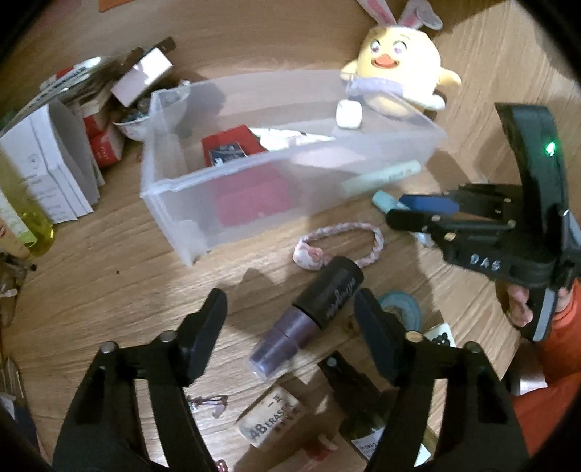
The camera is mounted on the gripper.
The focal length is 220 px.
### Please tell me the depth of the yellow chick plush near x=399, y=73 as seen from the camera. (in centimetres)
Approximately 23.6 cm.

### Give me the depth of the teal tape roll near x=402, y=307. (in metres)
Approximately 0.136 m.

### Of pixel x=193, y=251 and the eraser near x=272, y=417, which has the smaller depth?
The eraser near x=272, y=417.

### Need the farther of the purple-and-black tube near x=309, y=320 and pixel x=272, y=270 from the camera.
Pixel x=272, y=270.

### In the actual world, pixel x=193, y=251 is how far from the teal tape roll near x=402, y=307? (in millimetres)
Approximately 151 mm.

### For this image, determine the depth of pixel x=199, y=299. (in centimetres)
Approximately 13.9 cm.

